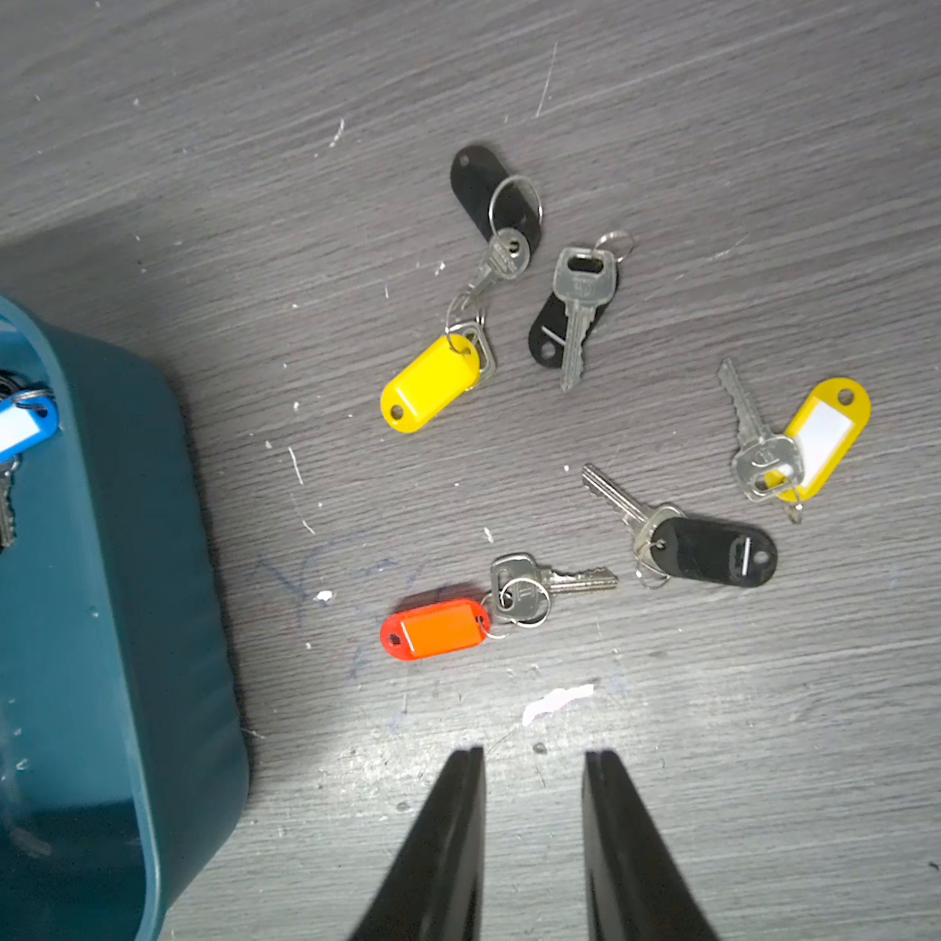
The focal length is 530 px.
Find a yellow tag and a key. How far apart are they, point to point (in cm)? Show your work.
Yellow tag: at (442, 370), depth ≈ 22.0 cm
Key: at (767, 459), depth ≈ 20.7 cm
Gap across the image ≈ 13.5 cm
Depth gap = 22.0 − 20.7 = 1.3 cm
Total distance = √(gap across the image² + depth gap²) = √(13.5² + 1.3²) = 13.6 cm
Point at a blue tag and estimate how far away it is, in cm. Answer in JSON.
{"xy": [19, 423], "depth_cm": 23.9}
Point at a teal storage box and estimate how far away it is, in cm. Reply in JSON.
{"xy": [34, 753], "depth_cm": 26.1}
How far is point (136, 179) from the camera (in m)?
0.251
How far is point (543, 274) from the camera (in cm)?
22.1
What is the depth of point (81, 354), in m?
0.194
